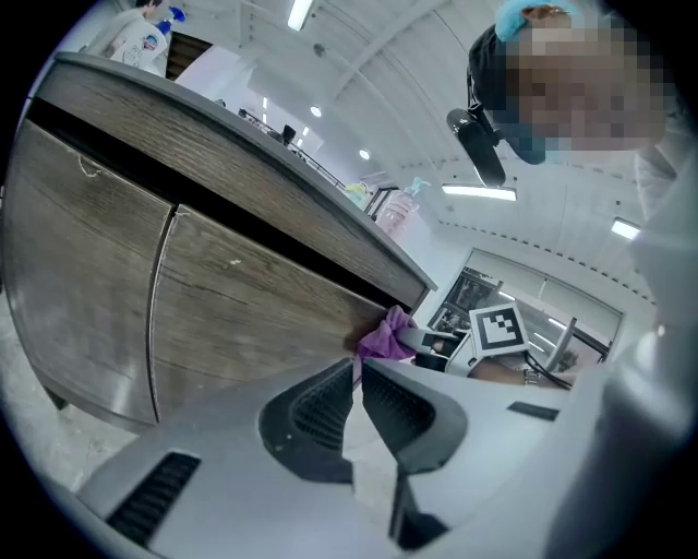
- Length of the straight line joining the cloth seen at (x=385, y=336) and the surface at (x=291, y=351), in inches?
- 5.6 inches.
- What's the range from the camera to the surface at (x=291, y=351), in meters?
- 0.220 meters.
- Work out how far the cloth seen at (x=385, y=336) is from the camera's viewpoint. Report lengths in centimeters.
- 24.9 centimeters.
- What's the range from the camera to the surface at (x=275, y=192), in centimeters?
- 13.5 centimeters.
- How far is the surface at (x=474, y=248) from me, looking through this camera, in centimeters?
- 321.0 centimeters.
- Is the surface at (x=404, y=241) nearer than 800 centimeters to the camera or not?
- Yes.
